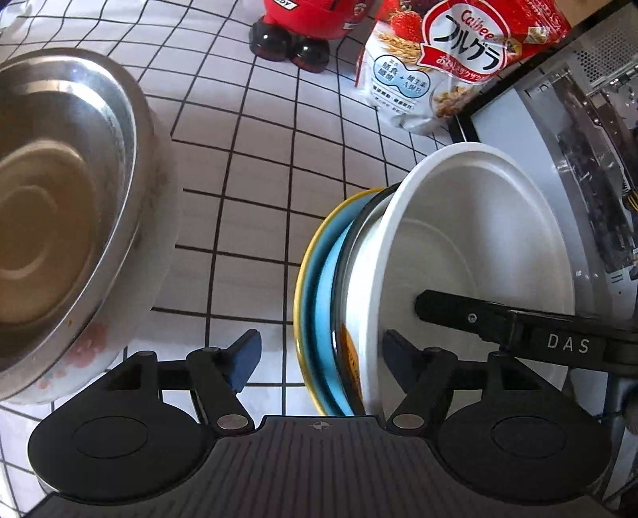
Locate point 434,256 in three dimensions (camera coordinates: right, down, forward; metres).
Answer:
(0.070, -0.004, 0.176)

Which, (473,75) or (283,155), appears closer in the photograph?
(283,155)

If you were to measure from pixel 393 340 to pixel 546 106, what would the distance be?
1.406 ft

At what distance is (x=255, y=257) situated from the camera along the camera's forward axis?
187 millimetres

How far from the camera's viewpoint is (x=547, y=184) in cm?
24.4

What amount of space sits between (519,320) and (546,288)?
59 millimetres

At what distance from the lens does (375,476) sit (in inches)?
1.72

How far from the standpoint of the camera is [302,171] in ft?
0.740

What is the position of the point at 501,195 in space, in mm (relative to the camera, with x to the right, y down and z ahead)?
(98, -36, 137)

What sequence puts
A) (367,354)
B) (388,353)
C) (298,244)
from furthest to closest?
(298,244), (388,353), (367,354)

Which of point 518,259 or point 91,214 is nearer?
point 91,214

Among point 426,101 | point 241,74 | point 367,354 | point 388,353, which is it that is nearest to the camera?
point 367,354

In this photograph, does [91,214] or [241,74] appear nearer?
[91,214]

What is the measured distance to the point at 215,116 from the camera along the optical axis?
0.203 metres

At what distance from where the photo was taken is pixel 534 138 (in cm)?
25.7

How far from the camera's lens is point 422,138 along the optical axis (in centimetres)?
32.9

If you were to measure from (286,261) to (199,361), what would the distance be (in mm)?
116

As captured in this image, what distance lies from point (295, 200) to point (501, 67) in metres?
0.290

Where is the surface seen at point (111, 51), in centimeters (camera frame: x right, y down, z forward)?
(-19.3, -19.6, 17.1)

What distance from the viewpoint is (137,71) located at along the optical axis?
0.590 feet

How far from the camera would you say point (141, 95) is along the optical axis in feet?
0.330

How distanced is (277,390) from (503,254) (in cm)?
16.1
